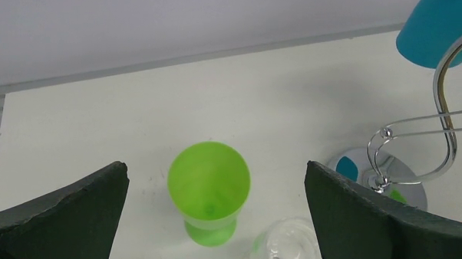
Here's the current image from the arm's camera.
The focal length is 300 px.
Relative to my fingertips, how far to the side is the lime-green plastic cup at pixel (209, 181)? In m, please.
0.011 m to the left
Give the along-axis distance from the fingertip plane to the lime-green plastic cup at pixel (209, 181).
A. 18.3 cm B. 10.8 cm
B
